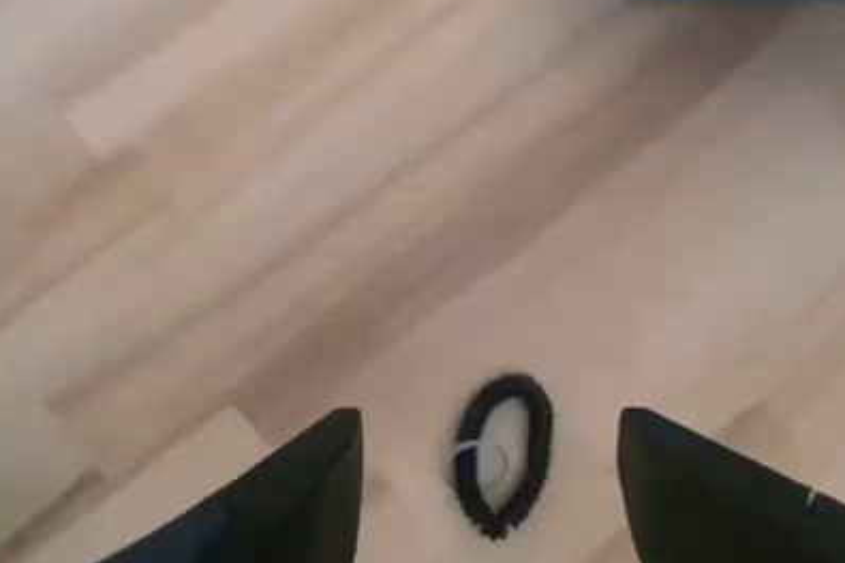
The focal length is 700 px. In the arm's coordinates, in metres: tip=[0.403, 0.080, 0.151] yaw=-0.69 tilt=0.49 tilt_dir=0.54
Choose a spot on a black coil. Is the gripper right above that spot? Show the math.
Black coil: pixel (501, 452)
Where the gripper would land: (386, 418)
Offset right in the image ≈ 0.044 m
Offset up in the image ≈ -0.013 m
Image right, in the arm's axes = (cos(yaw), sin(yaw)) = (cos(-0.69), sin(-0.69)) = (0.771, -0.637)
Image up, in the arm's axes = (-sin(yaw), cos(yaw)) = (0.637, 0.771)
Move = offset right · image right + offset up · image up = 0.044 · (0.771, -0.637) + (-0.013) · (0.637, 0.771) = (0.026, -0.038) m
Target = tip + move = (0.403, 0.080) + (0.026, -0.038) = (0.429, 0.042) m
Length of the move = √(0.026² + (-0.038)²) = 0.046 m
Lined up (within 0.02 m)? 0.046 ≥ 0.02, so no
